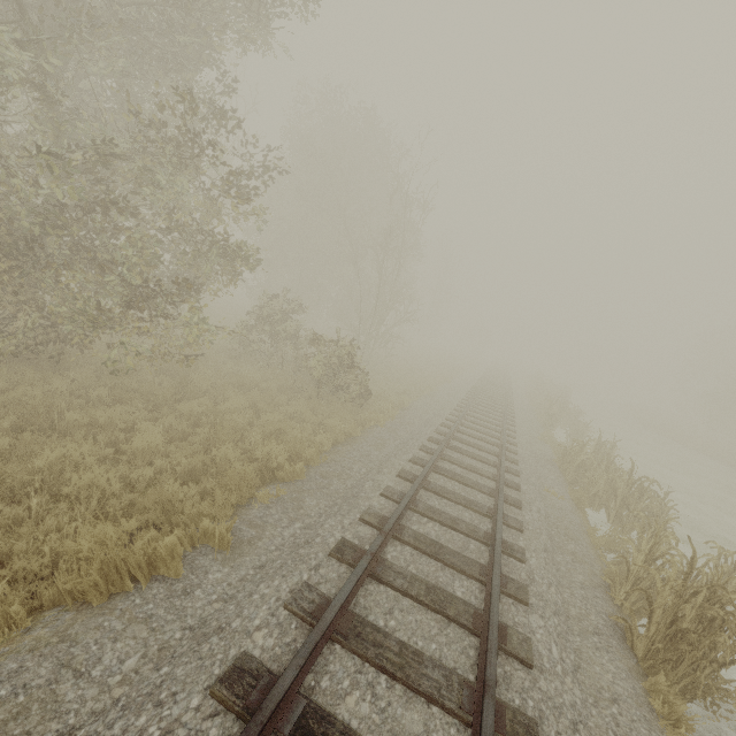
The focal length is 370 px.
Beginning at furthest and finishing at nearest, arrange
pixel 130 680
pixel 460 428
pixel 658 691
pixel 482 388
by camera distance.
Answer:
pixel 482 388, pixel 460 428, pixel 658 691, pixel 130 680

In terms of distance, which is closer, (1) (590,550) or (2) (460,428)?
(1) (590,550)

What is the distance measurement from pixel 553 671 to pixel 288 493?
4.08 metres

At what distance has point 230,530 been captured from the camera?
4.61 metres

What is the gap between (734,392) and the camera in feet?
111

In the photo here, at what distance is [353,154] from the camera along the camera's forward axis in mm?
26984

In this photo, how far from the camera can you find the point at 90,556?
362 centimetres

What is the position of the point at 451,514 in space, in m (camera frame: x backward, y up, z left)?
(-6.45, -2.57, -1.46)

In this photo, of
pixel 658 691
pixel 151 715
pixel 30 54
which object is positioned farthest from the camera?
pixel 30 54

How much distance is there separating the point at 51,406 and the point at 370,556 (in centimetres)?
685

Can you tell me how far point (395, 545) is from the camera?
524cm

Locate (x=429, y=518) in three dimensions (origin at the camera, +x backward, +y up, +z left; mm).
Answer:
(-6191, -2525, -1035)

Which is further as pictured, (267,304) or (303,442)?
(267,304)

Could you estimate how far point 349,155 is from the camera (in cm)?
2631

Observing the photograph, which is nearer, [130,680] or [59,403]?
[130,680]

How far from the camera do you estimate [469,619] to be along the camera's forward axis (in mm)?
4223

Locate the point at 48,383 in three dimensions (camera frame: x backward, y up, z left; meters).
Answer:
(-7.75, -0.33, 6.72)

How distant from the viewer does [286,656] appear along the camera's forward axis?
327 cm

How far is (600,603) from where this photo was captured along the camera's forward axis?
5555 mm

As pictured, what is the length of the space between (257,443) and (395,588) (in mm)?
4717

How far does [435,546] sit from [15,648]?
455 cm
